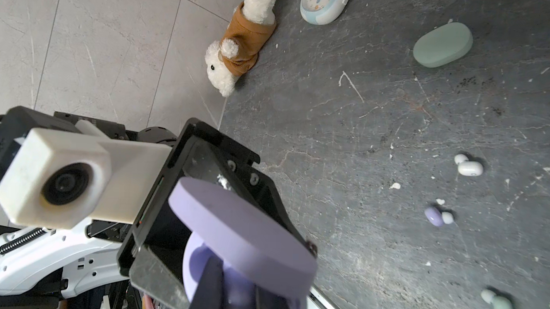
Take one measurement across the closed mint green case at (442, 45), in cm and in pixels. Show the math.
Physical size ≈ 4.4 cm
Edge pixels: (435, 29), (450, 62)
Apparent size = sqrt((450 - 435)^2 + (62 - 29)^2) = 36 px
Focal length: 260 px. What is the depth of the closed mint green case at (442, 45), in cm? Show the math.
Depth = focal length * physical size / apparent size = 260 * 4.4 / 36 = 31.8 cm
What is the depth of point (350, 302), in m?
0.377
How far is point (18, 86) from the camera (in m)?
0.559
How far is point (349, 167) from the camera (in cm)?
41.8
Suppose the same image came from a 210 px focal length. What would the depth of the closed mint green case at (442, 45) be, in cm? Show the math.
Depth = focal length * physical size / apparent size = 210 * 4.4 / 36 = 25.7 cm
